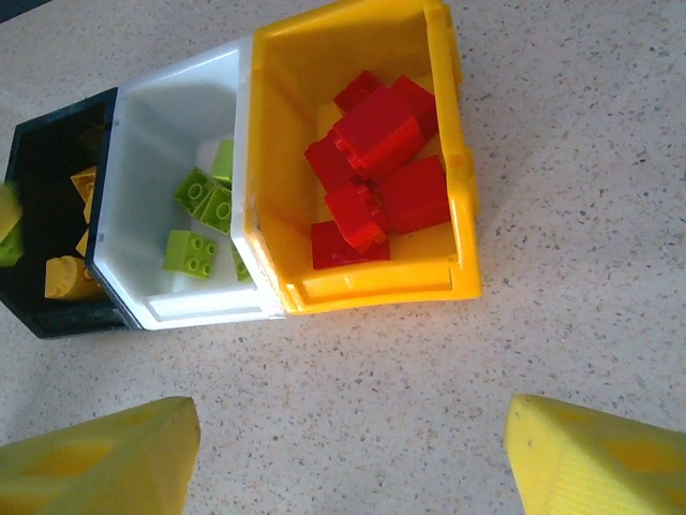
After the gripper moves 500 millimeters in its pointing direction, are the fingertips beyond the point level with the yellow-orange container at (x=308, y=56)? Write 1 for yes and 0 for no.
1

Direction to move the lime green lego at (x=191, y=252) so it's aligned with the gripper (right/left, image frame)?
right

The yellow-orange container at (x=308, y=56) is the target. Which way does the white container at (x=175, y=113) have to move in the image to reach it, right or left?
right

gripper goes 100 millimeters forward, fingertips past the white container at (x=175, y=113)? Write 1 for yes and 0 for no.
0

